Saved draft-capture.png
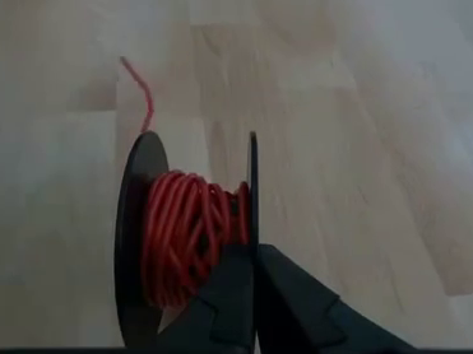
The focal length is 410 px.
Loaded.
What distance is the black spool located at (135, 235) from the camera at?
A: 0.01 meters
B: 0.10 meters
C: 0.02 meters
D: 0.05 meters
B
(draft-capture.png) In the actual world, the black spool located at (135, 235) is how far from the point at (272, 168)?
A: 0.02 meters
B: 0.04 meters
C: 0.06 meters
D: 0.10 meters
D
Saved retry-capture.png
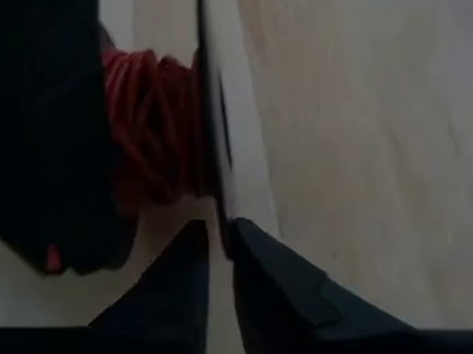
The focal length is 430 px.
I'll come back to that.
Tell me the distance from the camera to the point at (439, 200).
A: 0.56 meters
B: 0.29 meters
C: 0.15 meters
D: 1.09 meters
C
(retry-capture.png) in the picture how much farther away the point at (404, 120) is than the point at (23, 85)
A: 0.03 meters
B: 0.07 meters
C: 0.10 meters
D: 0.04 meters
C
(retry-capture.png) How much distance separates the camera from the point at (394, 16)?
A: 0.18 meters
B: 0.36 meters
A
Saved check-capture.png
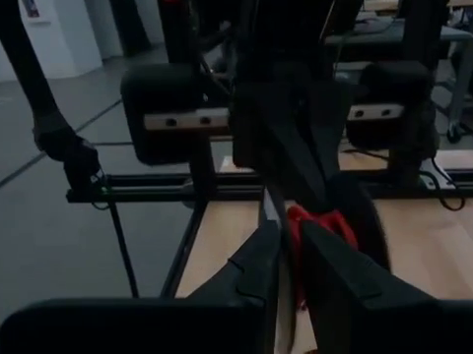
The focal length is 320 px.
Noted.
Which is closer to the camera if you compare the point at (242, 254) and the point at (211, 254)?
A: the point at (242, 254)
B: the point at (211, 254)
A
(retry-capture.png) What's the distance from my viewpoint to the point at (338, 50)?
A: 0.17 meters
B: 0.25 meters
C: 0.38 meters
A
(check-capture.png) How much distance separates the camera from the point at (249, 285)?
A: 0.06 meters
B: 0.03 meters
A
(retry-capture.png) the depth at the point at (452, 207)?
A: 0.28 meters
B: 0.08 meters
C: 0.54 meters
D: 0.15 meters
D
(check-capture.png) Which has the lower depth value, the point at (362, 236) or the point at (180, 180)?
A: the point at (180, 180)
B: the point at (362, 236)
B
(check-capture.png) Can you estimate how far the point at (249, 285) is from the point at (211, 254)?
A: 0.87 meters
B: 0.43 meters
B
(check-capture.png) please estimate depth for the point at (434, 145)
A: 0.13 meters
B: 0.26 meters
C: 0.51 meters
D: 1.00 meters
C
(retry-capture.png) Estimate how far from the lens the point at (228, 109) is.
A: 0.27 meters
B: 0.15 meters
B
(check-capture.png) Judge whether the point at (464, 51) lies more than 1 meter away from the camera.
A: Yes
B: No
A
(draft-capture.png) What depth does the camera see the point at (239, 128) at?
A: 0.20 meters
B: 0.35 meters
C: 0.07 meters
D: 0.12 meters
A
